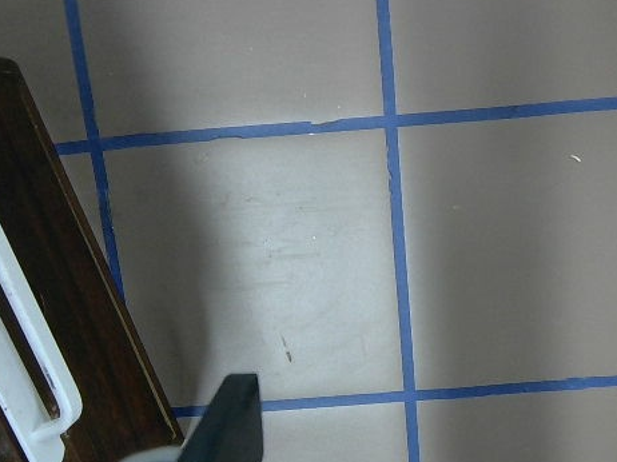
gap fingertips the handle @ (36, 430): 0.317 meters
